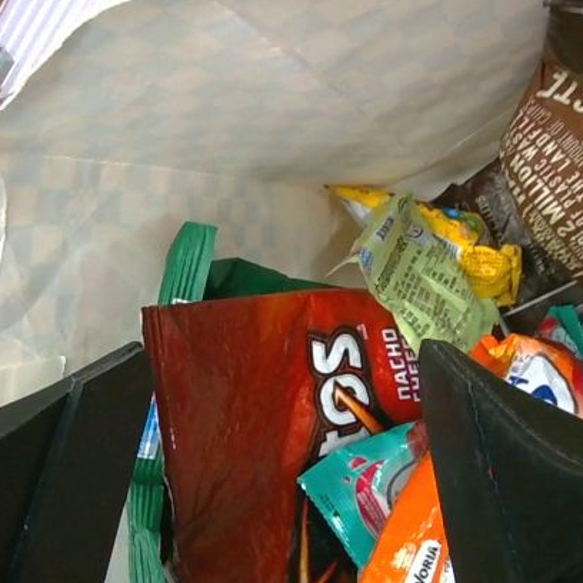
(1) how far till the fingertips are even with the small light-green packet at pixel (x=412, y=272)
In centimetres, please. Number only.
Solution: 8.9
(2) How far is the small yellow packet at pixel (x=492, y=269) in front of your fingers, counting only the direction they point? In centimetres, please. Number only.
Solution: 10.2
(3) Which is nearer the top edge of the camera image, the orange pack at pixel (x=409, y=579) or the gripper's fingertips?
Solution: the gripper's fingertips
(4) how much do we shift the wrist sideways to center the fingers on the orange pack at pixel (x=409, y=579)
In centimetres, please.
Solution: 4.1 right
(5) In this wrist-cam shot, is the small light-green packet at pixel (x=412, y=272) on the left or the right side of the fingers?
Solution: right
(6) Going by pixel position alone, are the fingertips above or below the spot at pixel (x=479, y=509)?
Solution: above
